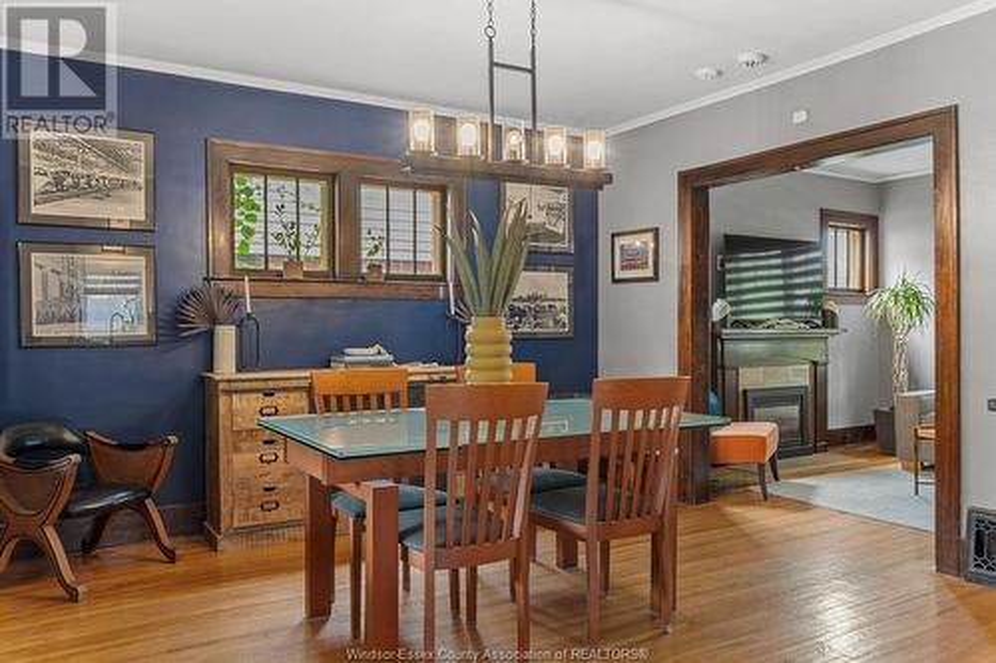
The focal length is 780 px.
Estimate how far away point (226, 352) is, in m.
4.36
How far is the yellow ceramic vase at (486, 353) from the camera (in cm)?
313.9
